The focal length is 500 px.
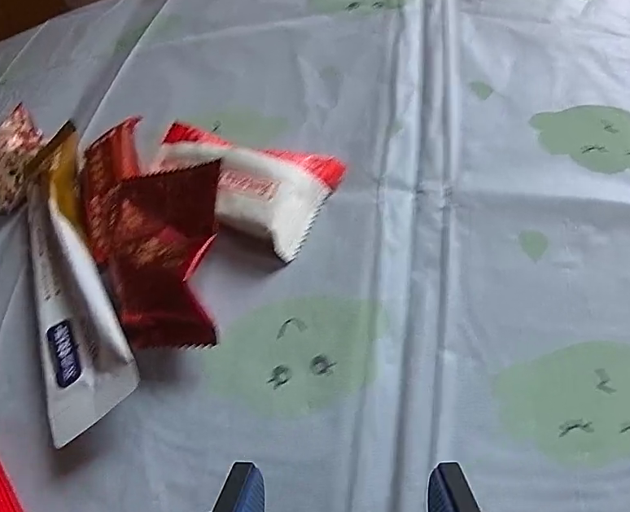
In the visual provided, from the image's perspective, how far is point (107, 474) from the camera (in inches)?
6.26

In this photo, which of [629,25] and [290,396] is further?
[629,25]

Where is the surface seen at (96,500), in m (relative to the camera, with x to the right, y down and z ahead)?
(-0.082, 0.085, 0.154)

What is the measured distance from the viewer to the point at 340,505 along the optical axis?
0.139 m

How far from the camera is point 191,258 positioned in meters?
0.173

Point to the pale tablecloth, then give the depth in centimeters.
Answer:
(601,261), 16.3 centimeters

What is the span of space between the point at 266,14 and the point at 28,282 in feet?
0.685

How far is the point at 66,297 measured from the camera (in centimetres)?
18.8

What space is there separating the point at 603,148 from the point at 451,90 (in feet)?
0.245

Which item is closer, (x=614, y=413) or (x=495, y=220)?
(x=614, y=413)

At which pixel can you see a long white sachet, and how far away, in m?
(76, 334), 0.177 m

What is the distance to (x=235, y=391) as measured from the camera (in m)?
0.166

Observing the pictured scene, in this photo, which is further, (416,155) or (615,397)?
(416,155)

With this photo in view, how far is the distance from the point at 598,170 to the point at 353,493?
16.0 centimetres

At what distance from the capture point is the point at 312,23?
0.274 metres

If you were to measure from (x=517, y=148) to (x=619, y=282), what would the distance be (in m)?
0.071

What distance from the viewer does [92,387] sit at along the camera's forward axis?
162mm

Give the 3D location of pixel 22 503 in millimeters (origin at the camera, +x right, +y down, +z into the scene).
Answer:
(-122, 94, 159)

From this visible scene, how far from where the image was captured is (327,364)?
0.165 meters
